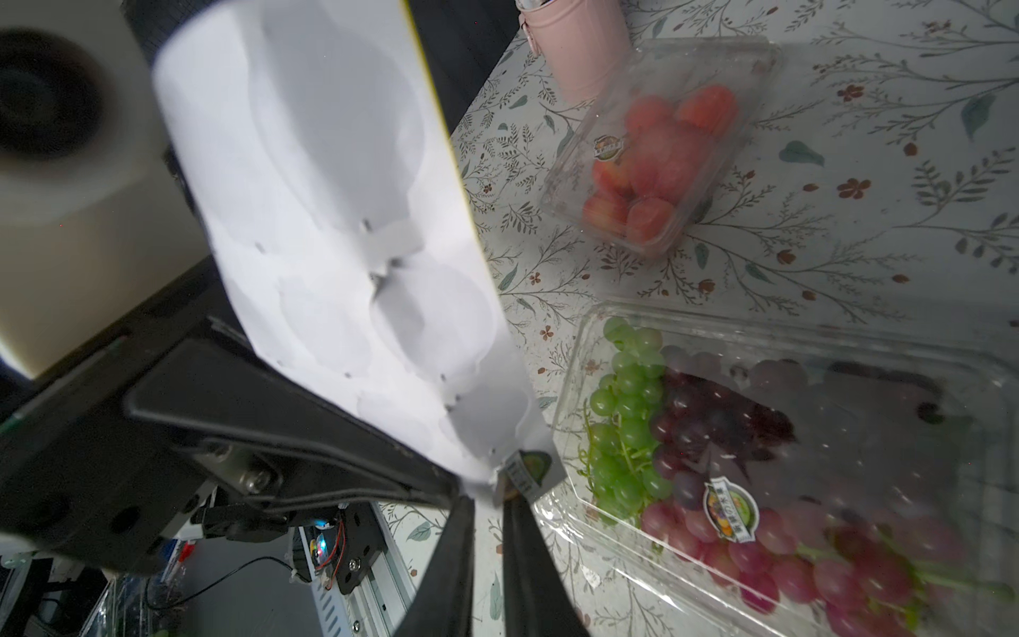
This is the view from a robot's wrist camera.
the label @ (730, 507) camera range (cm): 16.2
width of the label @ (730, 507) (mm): 21
